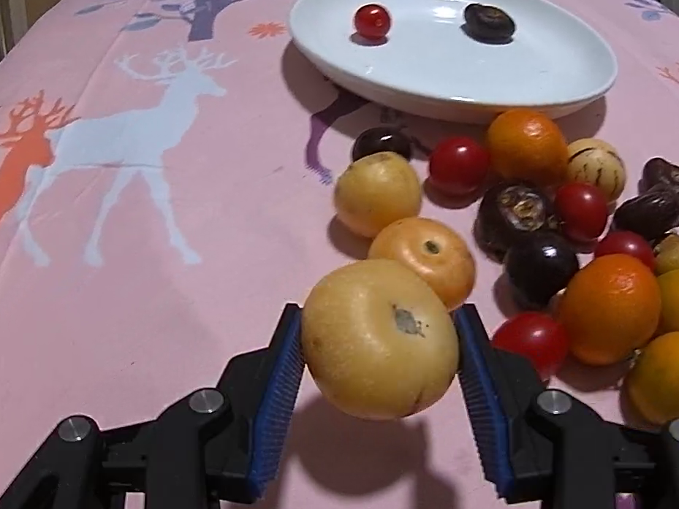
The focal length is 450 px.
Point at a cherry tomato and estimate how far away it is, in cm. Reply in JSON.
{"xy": [460, 162], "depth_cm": 22.3}
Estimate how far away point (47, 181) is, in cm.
22.3
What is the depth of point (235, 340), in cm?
17.0
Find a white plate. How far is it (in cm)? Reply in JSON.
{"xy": [427, 69], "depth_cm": 32.0}
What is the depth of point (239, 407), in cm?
7.5
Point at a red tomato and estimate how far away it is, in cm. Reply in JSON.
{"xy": [533, 337], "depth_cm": 15.0}
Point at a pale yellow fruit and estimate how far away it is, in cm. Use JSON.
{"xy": [378, 337], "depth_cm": 10.1}
